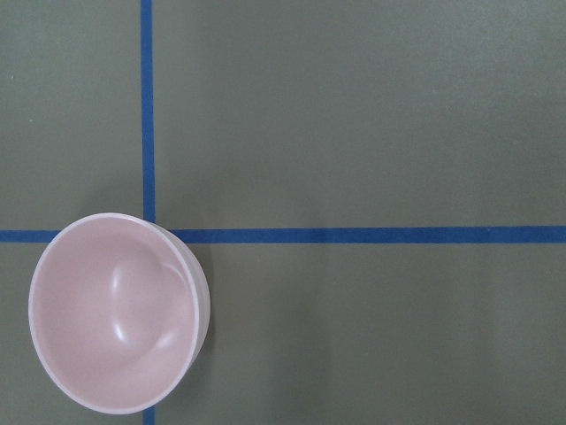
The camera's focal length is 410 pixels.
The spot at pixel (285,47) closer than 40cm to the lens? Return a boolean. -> true
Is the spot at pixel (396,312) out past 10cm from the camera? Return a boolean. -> true
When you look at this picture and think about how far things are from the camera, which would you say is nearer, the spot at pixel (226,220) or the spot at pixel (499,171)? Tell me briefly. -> I'd say the spot at pixel (499,171).
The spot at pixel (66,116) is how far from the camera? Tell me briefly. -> 32.6cm.
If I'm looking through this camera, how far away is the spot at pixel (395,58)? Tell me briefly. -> The spot at pixel (395,58) sits about 26.3cm away.
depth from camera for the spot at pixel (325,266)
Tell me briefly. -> Looks like 27.1cm.
